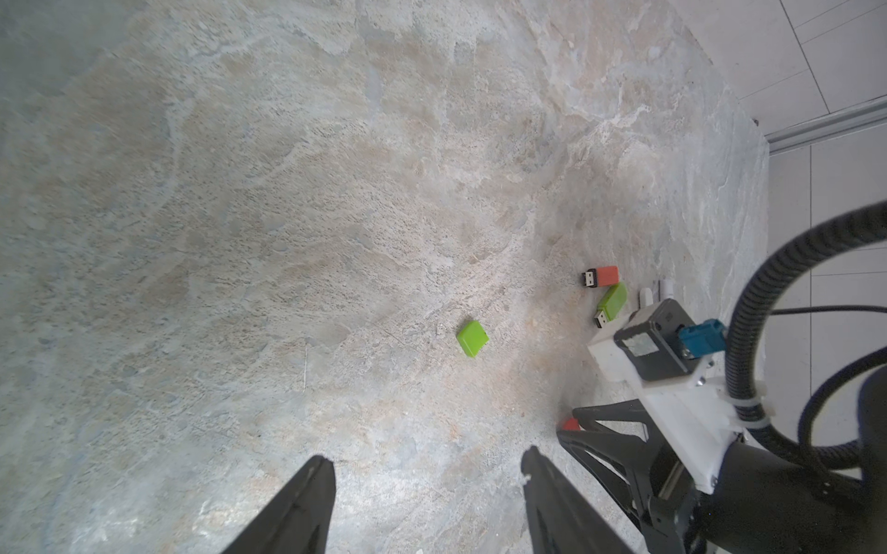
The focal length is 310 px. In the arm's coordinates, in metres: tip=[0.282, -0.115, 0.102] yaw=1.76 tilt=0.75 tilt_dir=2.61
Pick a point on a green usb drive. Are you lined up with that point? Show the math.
Green usb drive: pixel (610, 304)
Spot straight below the gripper: (346, 399)
Error right in the picture ≈ 0.249 m
Error up in the picture ≈ 0.051 m
Picture right, in the arm's axes = (cos(yaw), sin(yaw)) = (cos(1.76), sin(1.76)) = (-0.188, 0.982)
Picture up, in the arm's axes = (-sin(yaw), cos(yaw)) = (-0.982, -0.188)
Move = error right · picture right + error up · picture up = 0.249 · (-0.188, 0.982) + 0.051 · (-0.982, -0.188) = (-0.097, 0.235) m
Goal = tip + move = (0.282, -0.115) + (-0.097, 0.235) = (0.185, 0.120) m
Distance to move = √((-0.097)² + 0.235²) = 0.254 m
Lined up (within 0.02 m)? 0.254 ≥ 0.02, so no
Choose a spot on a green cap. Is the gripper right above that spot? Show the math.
Green cap: pixel (473, 339)
Spot straight below the gripper: (346, 399)
Error right in the picture ≈ 0.082 m
Error up in the picture ≈ 0.028 m
Picture right, in the arm's axes = (cos(yaw), sin(yaw)) = (cos(1.76), sin(1.76)) = (-0.188, 0.982)
Picture up, in the arm's axes = (-sin(yaw), cos(yaw)) = (-0.982, -0.188)
Move = error right · picture right + error up · picture up = 0.082 · (-0.188, 0.982) + 0.028 · (-0.982, -0.188) = (-0.043, 0.075) m
Goal = tip + move = (0.282, -0.115) + (-0.043, 0.075) = (0.239, -0.040) m
Distance to move = √((-0.043)² + 0.075²) = 0.086 m
Lined up (within 0.02 m)? 0.086 ≥ 0.02, so no
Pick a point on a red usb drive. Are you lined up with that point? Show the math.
Red usb drive: pixel (599, 278)
Spot straight below the gripper: (346, 399)
Error right in the picture ≈ 0.232 m
Error up in the picture ≈ 0.074 m
Picture right, in the arm's axes = (cos(yaw), sin(yaw)) = (cos(1.76), sin(1.76)) = (-0.188, 0.982)
Picture up, in the arm's axes = (-sin(yaw), cos(yaw)) = (-0.982, -0.188)
Move = error right · picture right + error up · picture up = 0.232 · (-0.188, 0.982) + 0.074 · (-0.982, -0.188) = (-0.116, 0.214) m
Goal = tip + move = (0.282, -0.115) + (-0.116, 0.214) = (0.166, 0.099) m
Distance to move = √((-0.116)² + 0.214²) = 0.243 m
Lined up (within 0.02 m)? 0.243 ≥ 0.02, so no
